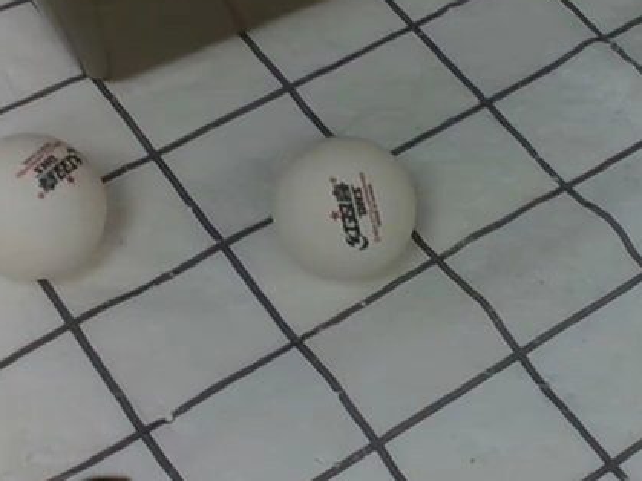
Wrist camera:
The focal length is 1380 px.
The estimated depth of the spot at (471, 39) from the camera is 447 millimeters.
The distance between the lens and the spot at (193, 270) is 398 millimeters.
The distance from the camera to the spot at (583, 291) comes out to 392 millimeters.
The z-distance from the camera to the spot at (166, 212) is 410 millimeters.
